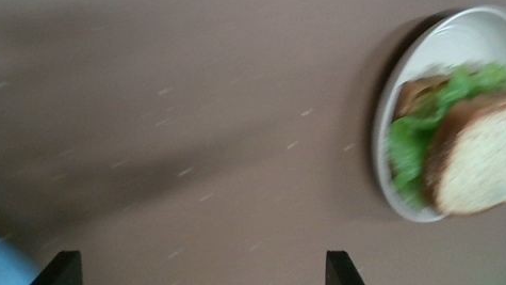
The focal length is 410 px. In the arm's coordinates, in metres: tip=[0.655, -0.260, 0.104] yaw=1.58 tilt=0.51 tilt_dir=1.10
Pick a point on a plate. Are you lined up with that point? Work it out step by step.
Plate: at (482, 34)
Spot straight below the gripper: (134, 152)
Offset right in the image ≈ 0.323 m
Offset up in the image ≈ 0.049 m
Image right, in the arm's axes = (cos(yaw), sin(yaw)) = (cos(1.58), sin(1.58)) = (-0.009, 1.000)
Image up, in the arm's axes = (-sin(yaw), cos(yaw)) = (-1.000, -0.009)
Move = offset right · image right + offset up · image up = 0.323 · (-0.009, 1.000) + 0.049 · (-1.000, -0.009) = (-0.052, 0.323) m
Target = tip + move = (0.655, -0.260) + (-0.052, 0.323) = (0.603, 0.063) m
Length of the move = √((-0.052)² + 0.323²) = 0.327 m
Lined up (within 0.02 m)? 0.327 ≥ 0.02, so no
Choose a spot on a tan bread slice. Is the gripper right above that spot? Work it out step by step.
Tan bread slice: at (494, 143)
Spot straight below the gripper: (134, 152)
Offset right in the image ≈ 0.268 m
Offset up in the image ≈ -0.024 m (as if seen from straight overhead; perspective puts the point's pixel above the landing spot)
Image right, in the arm's axes = (cos(yaw), sin(yaw)) = (cos(1.58), sin(1.58)) = (-0.009, 1.000)
Image up, in the arm's axes = (-sin(yaw), cos(yaw)) = (-1.000, -0.009)
Move = offset right · image right + offset up · image up = 0.268 · (-0.009, 1.000) + (-0.024) · (-1.000, -0.009) = (0.022, 0.268) m
Target = tip + move = (0.655, -0.260) + (0.022, 0.268) = (0.677, 0.008) m
Length of the move = √(0.022² + 0.268²) = 0.269 m
Lined up (within 0.02 m)? 0.269 ≥ 0.02, so no
